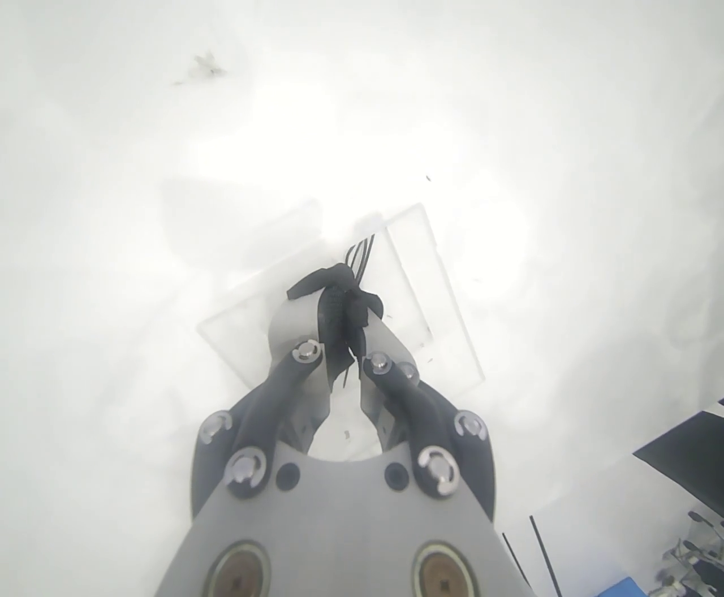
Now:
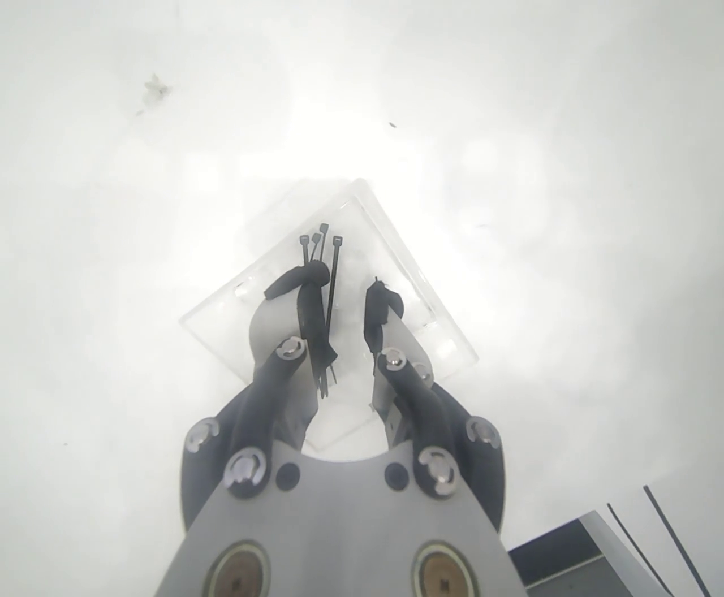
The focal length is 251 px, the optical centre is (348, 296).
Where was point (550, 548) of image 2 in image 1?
hidden
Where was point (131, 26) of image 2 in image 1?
out of view
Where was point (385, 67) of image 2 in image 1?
[433, 129]
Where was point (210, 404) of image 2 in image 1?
[165, 422]
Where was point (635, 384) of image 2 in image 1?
[552, 424]
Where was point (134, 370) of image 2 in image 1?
[70, 373]
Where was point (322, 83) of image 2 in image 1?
[378, 123]
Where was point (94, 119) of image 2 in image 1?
[114, 70]
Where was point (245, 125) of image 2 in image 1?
[295, 135]
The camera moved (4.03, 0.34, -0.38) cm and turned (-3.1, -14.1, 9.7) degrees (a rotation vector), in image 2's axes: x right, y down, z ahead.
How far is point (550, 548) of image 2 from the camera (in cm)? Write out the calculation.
Same point in image 1: hidden, so can't triangulate
Estimated depth ~ 45.8 cm
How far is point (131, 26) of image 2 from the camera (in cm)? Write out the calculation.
Same point in image 1: out of view, so can't triangulate
Estimated depth ~ 10.7 cm
